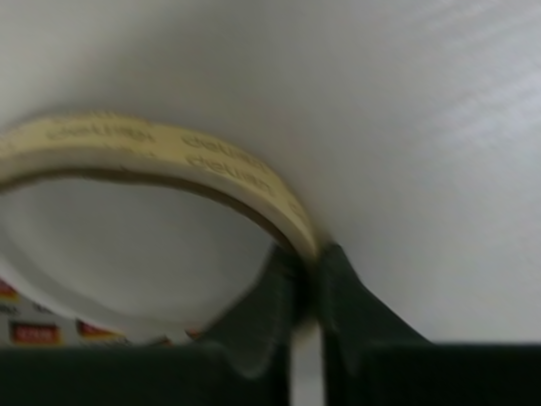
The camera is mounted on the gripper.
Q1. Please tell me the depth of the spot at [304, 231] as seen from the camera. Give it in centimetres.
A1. 12.9 cm.

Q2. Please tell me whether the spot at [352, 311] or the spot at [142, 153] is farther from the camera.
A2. The spot at [142, 153].

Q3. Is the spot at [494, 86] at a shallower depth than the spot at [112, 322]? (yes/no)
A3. Yes.

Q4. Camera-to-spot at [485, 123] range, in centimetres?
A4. 12.3 cm.

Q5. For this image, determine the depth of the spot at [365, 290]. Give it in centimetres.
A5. 10.4 cm.

